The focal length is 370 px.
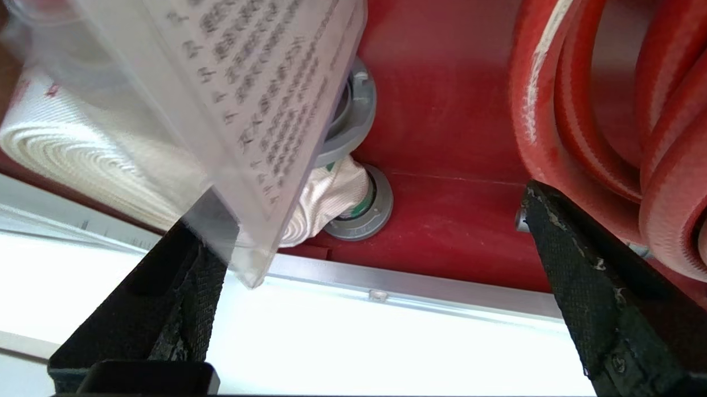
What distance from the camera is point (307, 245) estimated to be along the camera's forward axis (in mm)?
490

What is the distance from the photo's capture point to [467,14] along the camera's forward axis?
25.4cm

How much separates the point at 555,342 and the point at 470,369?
9.3 cm

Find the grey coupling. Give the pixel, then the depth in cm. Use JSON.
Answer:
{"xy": [358, 211], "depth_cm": 45.5}

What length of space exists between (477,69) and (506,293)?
0.226 metres

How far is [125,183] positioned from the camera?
31.3cm

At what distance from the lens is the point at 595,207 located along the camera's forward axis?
228 mm

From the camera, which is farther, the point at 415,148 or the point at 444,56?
the point at 415,148

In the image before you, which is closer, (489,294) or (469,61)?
(469,61)

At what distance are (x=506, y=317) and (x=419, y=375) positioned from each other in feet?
0.379

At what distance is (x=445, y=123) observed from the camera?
38.6 centimetres

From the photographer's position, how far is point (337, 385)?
42.1 cm

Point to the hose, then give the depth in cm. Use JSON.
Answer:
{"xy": [90, 153], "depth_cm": 25.6}

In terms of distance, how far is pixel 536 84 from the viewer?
5.83 inches

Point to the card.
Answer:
(238,96)

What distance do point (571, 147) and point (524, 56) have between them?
93mm

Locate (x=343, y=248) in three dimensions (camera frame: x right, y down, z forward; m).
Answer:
(-0.013, 0.066, 0.494)

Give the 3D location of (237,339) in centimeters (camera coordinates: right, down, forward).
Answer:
(-14.0, 17.1, 44.9)

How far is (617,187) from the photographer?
0.750ft

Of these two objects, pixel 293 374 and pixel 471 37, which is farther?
pixel 293 374
